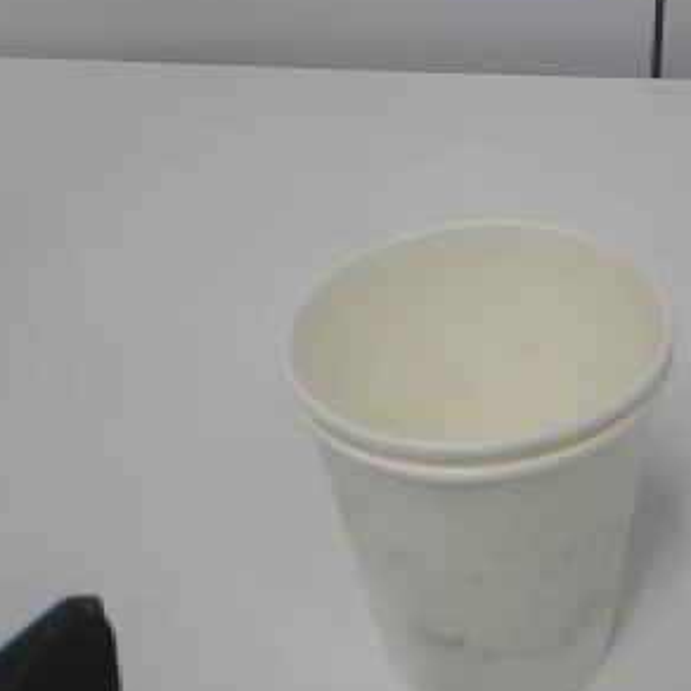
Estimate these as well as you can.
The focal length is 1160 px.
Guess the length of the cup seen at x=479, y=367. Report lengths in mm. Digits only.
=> 101
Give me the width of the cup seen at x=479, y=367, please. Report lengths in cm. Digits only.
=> 6.4
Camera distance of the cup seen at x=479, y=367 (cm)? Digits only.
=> 27.1
